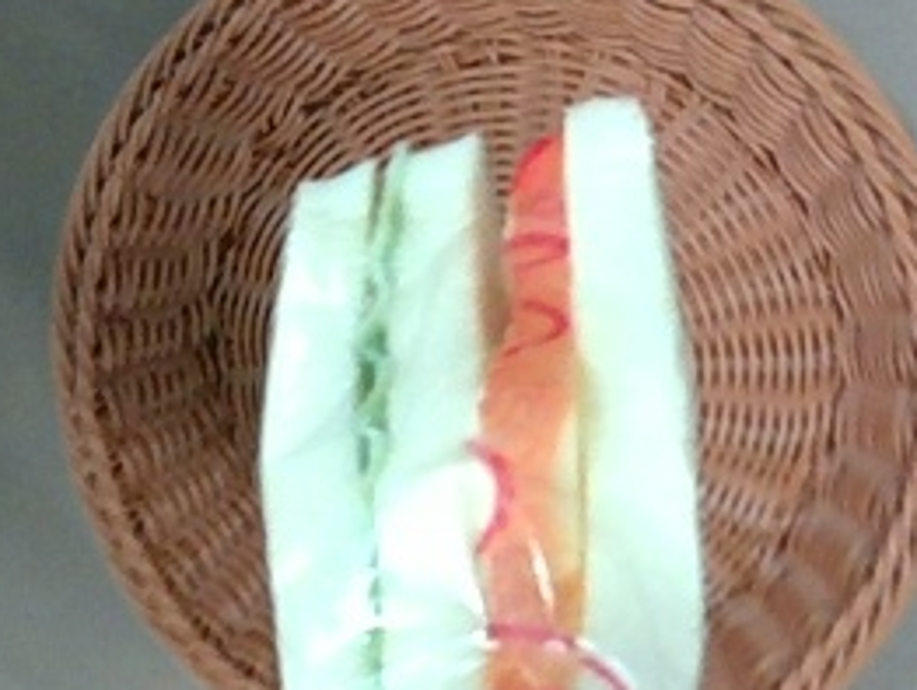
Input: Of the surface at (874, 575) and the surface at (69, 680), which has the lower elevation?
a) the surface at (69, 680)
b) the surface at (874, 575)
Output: a) the surface at (69, 680)
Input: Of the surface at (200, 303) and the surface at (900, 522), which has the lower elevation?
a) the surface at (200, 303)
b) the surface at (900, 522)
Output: a) the surface at (200, 303)
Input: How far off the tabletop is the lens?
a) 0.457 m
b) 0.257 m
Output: a) 0.457 m
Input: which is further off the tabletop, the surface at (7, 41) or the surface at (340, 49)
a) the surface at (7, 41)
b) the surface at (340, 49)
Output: b) the surface at (340, 49)
